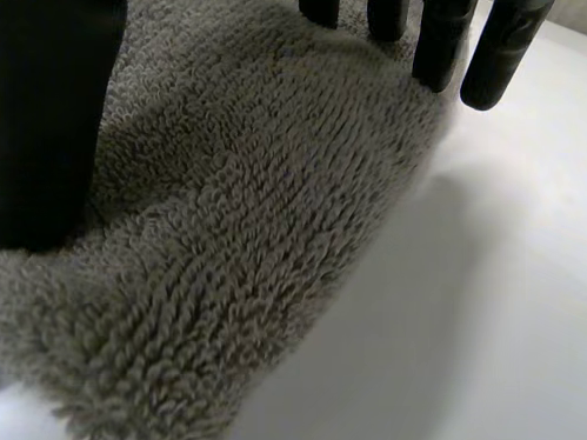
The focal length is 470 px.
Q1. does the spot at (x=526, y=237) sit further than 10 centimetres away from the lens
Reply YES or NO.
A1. YES.

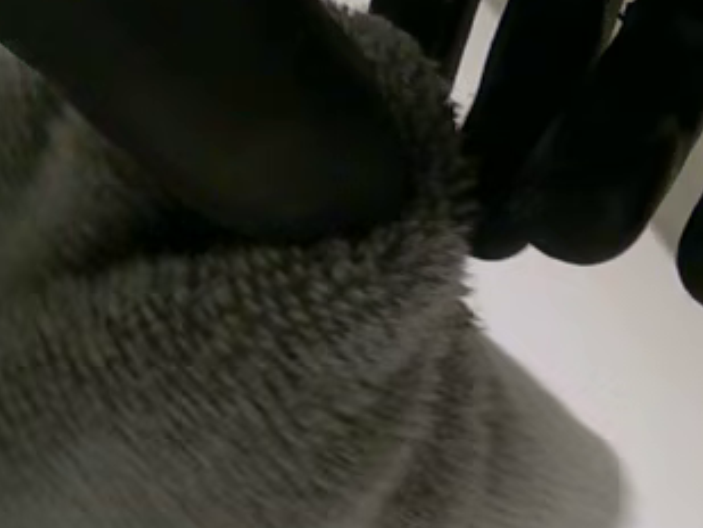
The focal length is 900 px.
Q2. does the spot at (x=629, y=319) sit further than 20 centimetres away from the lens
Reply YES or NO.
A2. YES.

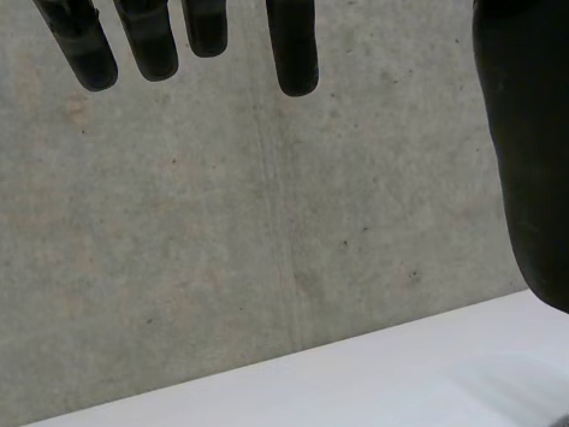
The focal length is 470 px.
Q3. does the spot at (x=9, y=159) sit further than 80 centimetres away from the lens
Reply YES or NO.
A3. NO.

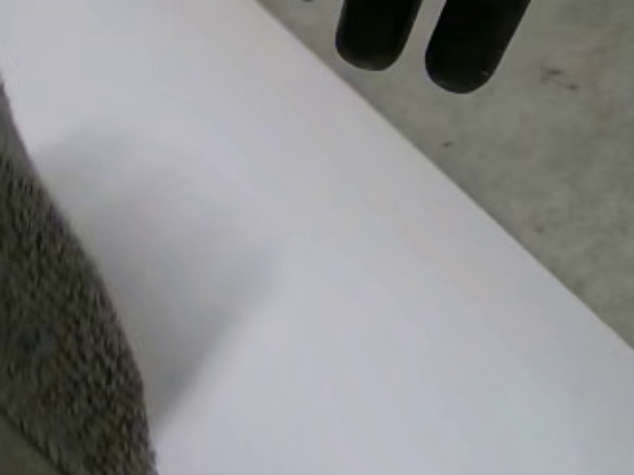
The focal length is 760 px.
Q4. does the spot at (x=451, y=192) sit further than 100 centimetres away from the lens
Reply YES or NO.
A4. NO.

